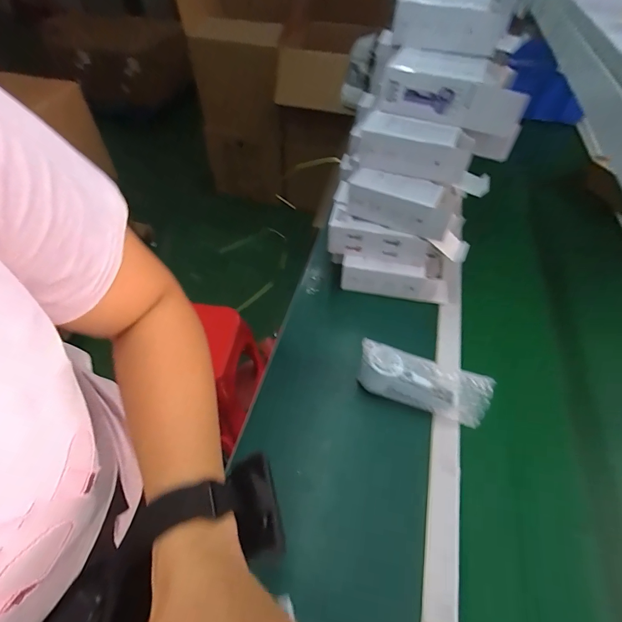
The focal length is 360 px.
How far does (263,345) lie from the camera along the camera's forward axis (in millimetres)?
1459

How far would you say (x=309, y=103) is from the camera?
1583mm

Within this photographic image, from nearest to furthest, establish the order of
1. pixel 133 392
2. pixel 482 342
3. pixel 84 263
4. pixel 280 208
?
pixel 84 263 < pixel 133 392 < pixel 482 342 < pixel 280 208

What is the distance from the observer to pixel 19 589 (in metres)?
0.180

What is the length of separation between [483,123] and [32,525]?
755mm

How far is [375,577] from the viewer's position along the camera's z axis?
0.520m

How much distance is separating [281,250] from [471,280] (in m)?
1.192

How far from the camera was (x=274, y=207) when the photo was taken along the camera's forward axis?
2.099 metres

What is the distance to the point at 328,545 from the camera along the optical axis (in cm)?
54.7

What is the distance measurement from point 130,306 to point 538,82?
130.3 centimetres

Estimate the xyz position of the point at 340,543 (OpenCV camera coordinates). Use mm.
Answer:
(44, 352, 547)

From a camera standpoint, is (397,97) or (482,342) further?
(482,342)

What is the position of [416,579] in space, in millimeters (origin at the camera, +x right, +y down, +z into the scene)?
(150, 381, 513)

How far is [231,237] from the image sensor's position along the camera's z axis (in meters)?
2.356

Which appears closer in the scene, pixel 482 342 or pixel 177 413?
pixel 177 413

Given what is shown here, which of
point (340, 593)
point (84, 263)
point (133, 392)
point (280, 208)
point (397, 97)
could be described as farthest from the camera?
point (280, 208)

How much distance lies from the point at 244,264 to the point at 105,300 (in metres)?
2.091

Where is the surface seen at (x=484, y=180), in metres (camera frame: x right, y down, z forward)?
(0.312, -0.235, 0.651)

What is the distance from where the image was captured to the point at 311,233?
1901 mm

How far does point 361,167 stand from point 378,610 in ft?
2.359

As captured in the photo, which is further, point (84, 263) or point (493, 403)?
point (493, 403)

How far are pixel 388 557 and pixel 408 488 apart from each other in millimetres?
99

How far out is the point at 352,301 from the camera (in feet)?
2.553
